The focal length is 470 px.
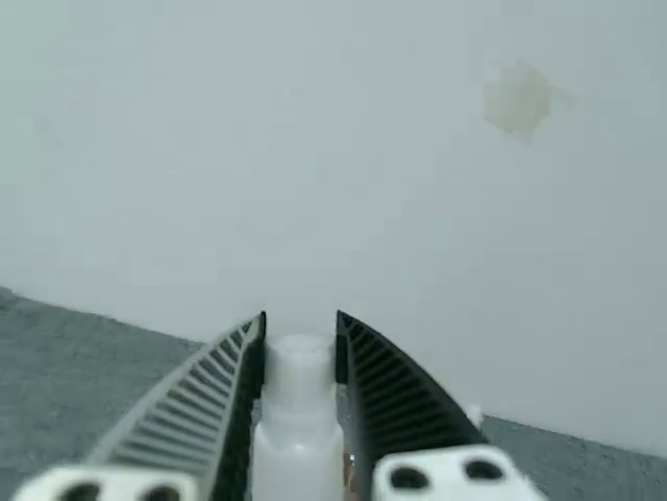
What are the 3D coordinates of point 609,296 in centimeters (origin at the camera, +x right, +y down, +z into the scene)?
(31.2, 4.9, 53.2)

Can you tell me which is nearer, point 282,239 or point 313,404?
point 313,404

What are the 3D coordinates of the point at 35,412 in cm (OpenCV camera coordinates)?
(-23.0, 12.3, 36.5)

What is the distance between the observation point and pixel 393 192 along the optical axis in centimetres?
49.0

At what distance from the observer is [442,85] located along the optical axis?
450 mm

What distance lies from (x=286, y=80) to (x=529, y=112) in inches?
9.38

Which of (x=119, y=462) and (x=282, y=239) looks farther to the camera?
(x=282, y=239)

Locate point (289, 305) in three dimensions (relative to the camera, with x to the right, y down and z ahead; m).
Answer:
(-0.048, 0.058, 0.528)

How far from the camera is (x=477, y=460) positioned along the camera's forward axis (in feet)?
0.246

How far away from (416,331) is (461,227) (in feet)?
0.444

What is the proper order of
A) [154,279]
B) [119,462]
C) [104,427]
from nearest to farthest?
[119,462] → [104,427] → [154,279]

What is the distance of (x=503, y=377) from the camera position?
0.575 m

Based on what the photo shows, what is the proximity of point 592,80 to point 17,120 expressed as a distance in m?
0.553

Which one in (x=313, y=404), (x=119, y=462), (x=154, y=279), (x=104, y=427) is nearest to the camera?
(x=119, y=462)

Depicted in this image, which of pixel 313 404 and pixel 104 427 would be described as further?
pixel 104 427

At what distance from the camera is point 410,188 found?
1.601ft

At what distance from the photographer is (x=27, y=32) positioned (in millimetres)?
425

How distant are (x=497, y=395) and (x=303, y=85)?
1.412ft

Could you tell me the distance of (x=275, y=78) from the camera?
444 millimetres

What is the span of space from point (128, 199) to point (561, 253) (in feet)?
1.510

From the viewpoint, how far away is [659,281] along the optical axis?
0.521 metres

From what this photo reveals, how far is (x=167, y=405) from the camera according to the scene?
0.090 m

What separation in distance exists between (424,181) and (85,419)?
14.72 inches
